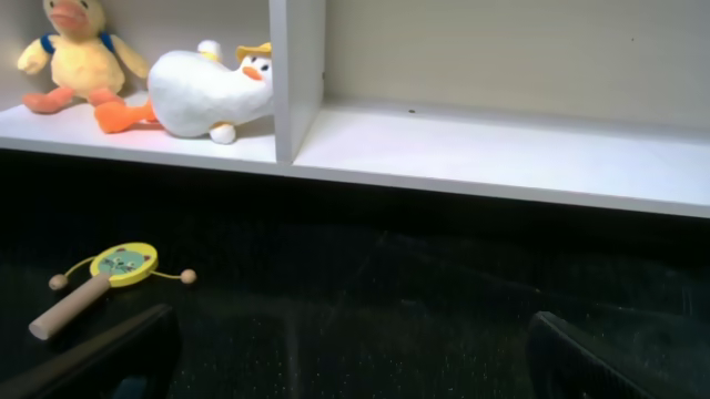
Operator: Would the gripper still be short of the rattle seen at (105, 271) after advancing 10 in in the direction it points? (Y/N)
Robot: N
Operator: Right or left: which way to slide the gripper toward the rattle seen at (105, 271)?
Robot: left
